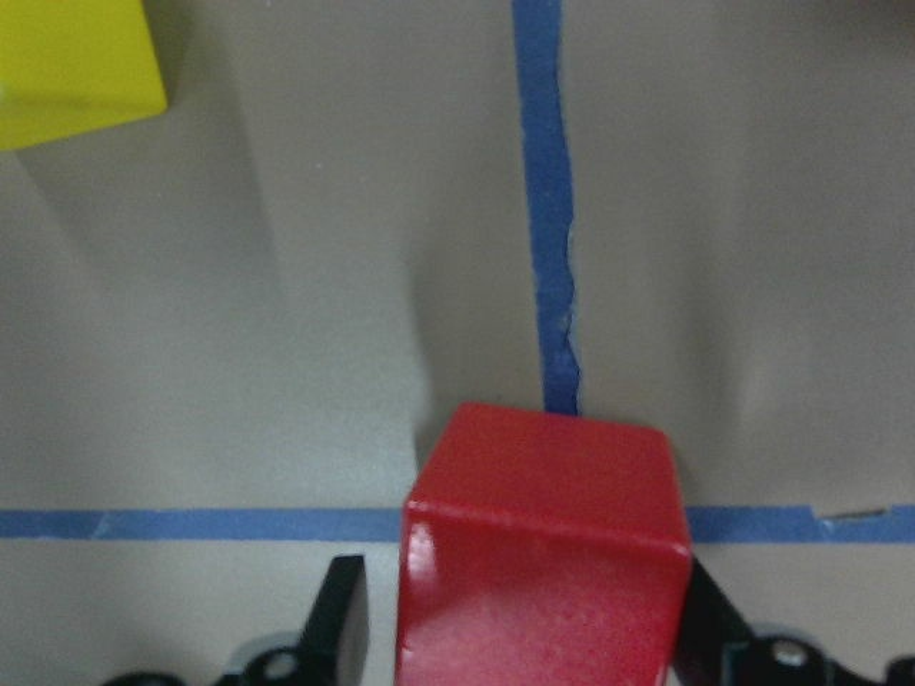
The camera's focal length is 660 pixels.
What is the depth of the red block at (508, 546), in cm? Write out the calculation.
Actual size: about 5.0 cm
Endpoints: (401, 543), (690, 552)
Apparent size = sqrt((690 - 401)^2 + (552 - 543)^2) = 289 px
Distance = focal length * actual size / apparent size = 660 * 5.0 / 289 = 11.4 cm
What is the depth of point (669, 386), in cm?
15.1
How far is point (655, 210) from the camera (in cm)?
14.1
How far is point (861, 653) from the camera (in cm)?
16.0
